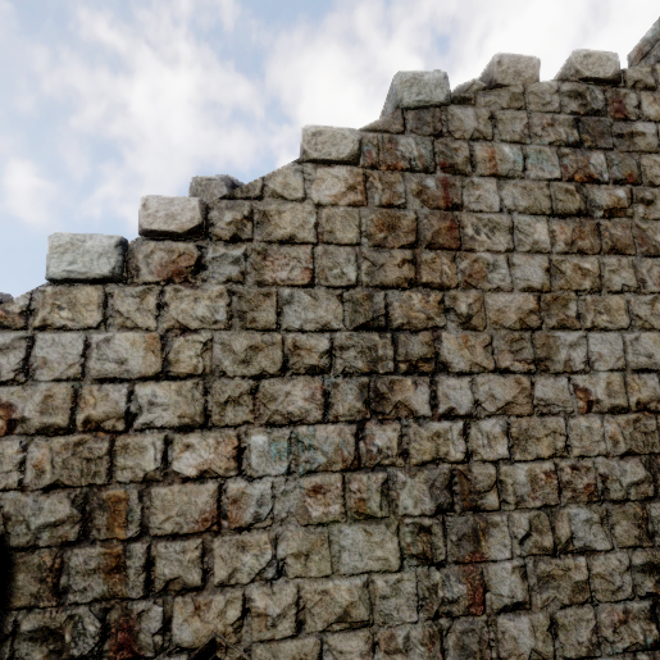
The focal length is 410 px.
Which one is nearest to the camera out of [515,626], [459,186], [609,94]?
[515,626]

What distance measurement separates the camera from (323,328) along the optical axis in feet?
14.0

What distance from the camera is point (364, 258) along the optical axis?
4527 mm

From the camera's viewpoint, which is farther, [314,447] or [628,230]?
[628,230]

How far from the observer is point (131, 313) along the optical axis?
4104mm

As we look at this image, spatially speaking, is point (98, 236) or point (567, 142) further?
point (567, 142)

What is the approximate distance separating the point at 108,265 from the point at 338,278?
2.24m

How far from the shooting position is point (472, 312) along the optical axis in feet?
14.8

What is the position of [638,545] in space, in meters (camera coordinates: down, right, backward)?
(2.27, 3.26, -3.95)

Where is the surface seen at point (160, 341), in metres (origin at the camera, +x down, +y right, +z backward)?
(0.13, -1.61, -4.07)

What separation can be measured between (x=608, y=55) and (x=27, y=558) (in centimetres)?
859

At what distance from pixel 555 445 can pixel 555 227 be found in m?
2.58

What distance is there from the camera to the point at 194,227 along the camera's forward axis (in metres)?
4.36

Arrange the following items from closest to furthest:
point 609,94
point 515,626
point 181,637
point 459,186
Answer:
point 181,637 → point 515,626 → point 459,186 → point 609,94

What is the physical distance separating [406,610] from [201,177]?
4.85 meters

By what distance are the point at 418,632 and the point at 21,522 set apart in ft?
11.9

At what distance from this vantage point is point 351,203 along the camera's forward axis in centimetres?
468

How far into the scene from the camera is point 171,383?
397cm

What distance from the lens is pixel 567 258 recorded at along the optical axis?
477 centimetres

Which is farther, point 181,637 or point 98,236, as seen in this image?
point 98,236

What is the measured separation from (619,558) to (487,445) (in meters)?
1.79

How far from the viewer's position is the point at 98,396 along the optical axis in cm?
387

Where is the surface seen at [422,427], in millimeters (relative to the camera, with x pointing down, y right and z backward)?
(1014, 964, -4120)
